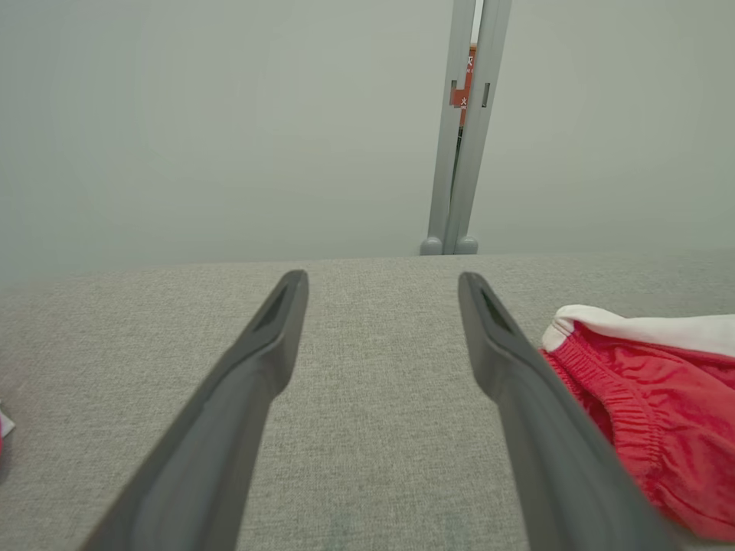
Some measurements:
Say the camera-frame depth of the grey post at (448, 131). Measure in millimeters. 576
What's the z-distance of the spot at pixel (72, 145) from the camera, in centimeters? 53.5
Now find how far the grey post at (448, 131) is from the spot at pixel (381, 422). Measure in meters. 0.496
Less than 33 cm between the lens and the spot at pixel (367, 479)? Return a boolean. True
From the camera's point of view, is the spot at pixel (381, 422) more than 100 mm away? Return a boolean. True
